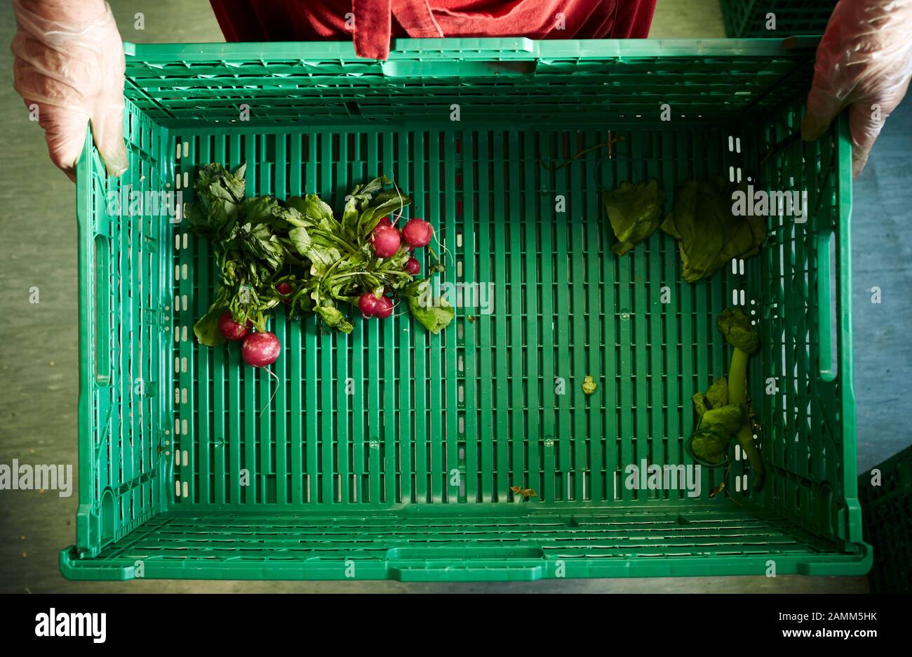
How long is the green plastic crate located at (482, 367) at its longest point? Use m.
Along its longest axis, the green plastic crate located at (482, 367) measures 0.606 m.
the depth at the green plastic crate located at (482, 367)? Use m.
The green plastic crate located at (482, 367) is at a depth of 0.704 m.
